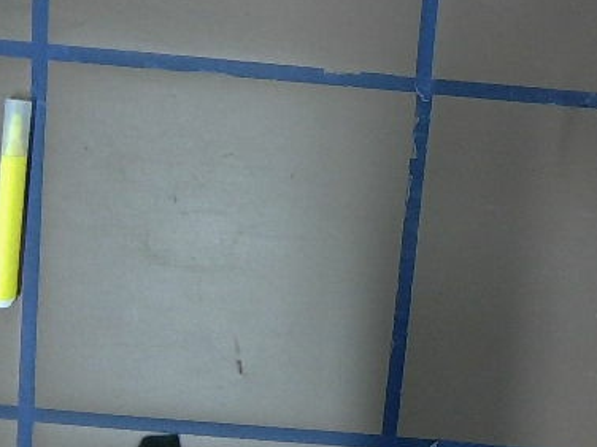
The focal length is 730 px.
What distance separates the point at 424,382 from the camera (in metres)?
0.50

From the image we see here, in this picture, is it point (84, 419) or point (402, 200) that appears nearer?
point (402, 200)

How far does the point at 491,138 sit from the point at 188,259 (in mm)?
211

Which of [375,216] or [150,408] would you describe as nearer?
[375,216]

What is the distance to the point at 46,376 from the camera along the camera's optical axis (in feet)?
1.67

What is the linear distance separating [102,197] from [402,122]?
199mm

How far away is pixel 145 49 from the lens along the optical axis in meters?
0.46

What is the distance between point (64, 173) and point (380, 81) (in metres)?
0.21

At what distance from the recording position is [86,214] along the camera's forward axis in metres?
0.48

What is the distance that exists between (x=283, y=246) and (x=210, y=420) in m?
0.13

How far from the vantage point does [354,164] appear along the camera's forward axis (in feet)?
1.54

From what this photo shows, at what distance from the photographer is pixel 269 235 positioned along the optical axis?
48.1 cm

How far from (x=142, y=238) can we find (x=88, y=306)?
0.06 m

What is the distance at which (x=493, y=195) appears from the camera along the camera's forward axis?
1.532 ft

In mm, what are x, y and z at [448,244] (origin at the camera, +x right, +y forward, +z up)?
(98, 475, -14)

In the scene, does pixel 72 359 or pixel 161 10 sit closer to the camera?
pixel 161 10

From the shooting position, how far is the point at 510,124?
457mm

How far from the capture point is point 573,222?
0.47m

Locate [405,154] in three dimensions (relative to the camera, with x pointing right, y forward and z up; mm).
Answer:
(69, 465, 44)

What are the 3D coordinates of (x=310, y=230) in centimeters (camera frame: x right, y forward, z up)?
(0.8, 47.9, -0.5)

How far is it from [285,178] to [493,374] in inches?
7.55
